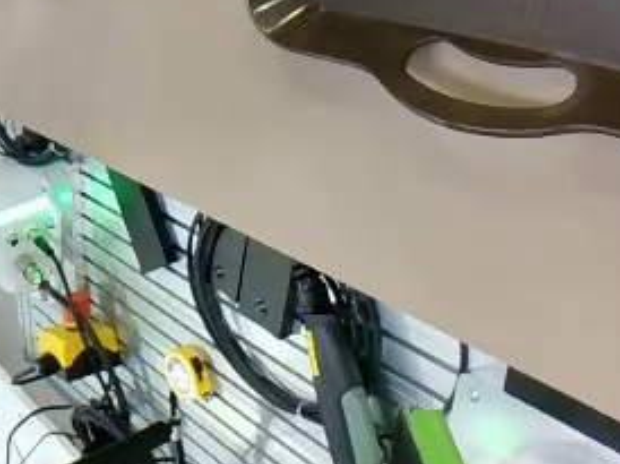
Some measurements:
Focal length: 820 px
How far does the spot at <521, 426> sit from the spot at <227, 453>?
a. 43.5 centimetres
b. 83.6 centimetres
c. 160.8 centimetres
a
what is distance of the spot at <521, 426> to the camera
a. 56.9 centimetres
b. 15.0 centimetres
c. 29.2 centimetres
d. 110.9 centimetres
a
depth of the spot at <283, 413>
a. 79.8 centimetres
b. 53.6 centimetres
a
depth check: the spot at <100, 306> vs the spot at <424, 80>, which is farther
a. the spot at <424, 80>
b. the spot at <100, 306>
b
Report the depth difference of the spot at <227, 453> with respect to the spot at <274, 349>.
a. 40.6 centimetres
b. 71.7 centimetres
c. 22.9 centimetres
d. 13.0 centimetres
d
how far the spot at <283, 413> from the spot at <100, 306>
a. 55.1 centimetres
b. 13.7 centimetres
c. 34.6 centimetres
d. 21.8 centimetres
c
